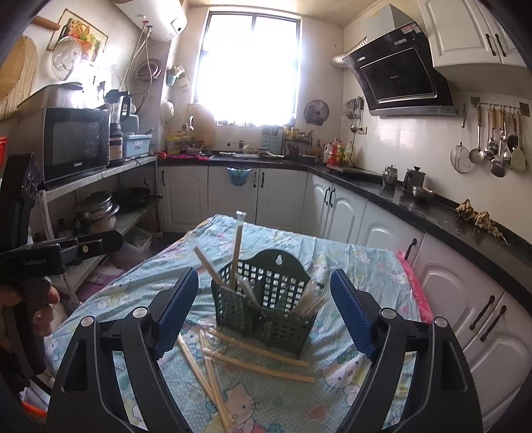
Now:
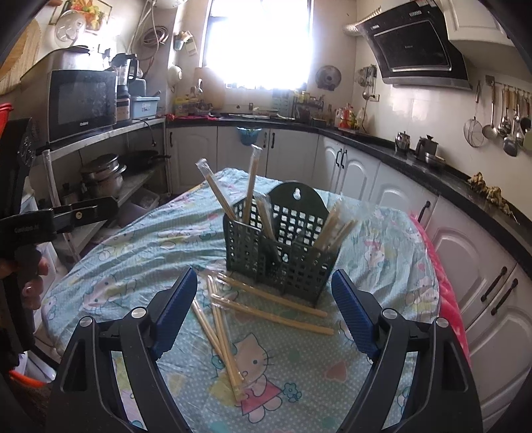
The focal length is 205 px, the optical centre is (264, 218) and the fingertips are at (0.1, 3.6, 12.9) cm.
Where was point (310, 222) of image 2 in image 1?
[292, 285]
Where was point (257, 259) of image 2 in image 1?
[243, 318]
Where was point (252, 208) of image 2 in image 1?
[238, 270]
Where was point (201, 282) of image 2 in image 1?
[194, 335]
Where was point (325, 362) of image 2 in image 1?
[307, 406]
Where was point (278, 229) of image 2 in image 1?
[263, 289]
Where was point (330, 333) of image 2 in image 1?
[312, 381]
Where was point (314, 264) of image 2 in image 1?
[296, 320]
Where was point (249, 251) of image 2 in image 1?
[236, 311]
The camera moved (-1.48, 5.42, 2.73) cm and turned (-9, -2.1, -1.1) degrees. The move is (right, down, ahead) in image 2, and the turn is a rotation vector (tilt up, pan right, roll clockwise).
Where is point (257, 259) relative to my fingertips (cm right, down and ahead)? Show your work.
Same point in image 1: (243, 318)
Lens distortion: too large to triangulate
Estimated depth ~ 31.4 cm
Right of the camera = (x - centre x) * depth / focal length = (257 - 264) * 31.4 / 205 = -1.1 cm
Down from the camera = (y - centre y) * depth / focal length = (259 - 218) * 31.4 / 205 = 6.3 cm
Offset = (right, down, depth) - fingertips = (-1.1, 6.3, 31.4) - (0.1, 3.6, 12.9) = (-1.2, 2.7, 18.5) cm
Would the fingertips close on that exact spot? no
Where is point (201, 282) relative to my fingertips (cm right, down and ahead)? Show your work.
Same point in image 1: (194, 335)
Lens distortion: too large to triangulate
Estimated depth ~ 32.5 cm
Right of the camera ~ -10.7 cm
Down from the camera ~ 10.8 cm
Offset = (right, down, depth) - fingertips = (-10.7, 10.8, 32.5) - (0.1, 3.6, 12.9) = (-10.8, 7.2, 19.6) cm
Would the fingertips close on that exact spot? no
